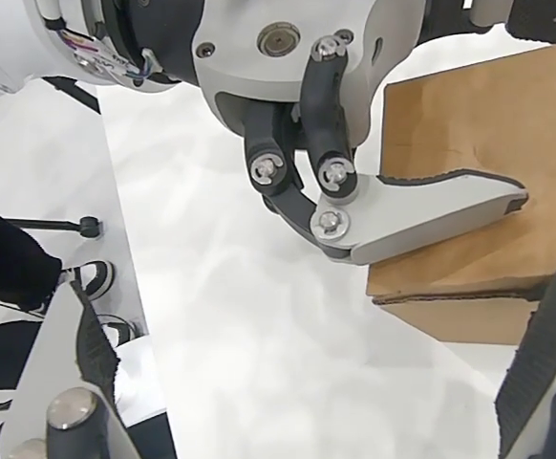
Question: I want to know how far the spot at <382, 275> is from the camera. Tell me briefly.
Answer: Roughly 14.2 cm from the viewpoint.

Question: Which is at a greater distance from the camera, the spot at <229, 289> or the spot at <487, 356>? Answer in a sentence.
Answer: The spot at <229, 289>, it's more distant.

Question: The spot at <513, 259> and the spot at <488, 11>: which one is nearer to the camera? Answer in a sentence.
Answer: The spot at <513, 259> sits closer.

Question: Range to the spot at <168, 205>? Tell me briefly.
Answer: Maybe 32.9 cm.

